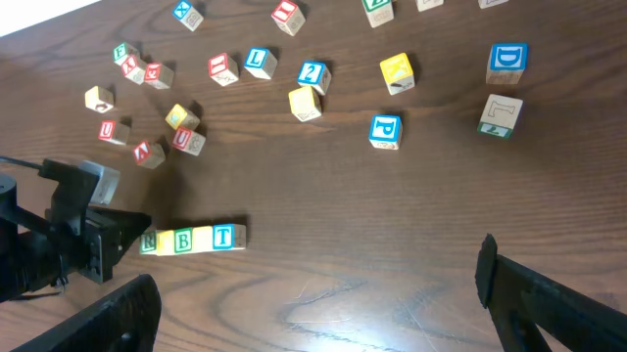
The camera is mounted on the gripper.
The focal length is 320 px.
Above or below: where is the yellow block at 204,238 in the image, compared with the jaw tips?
Above
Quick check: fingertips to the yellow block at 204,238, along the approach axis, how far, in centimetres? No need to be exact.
About 25 cm
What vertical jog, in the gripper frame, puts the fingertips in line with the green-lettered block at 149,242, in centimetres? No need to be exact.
Down: 19 cm
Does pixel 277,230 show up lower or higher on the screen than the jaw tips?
Higher
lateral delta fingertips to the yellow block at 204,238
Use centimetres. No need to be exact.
Left: 13 cm
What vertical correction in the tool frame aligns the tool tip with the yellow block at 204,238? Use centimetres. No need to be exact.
Down: 16 cm
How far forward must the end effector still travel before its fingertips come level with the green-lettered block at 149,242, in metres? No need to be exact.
About 0.28 m
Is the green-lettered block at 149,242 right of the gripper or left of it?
Left
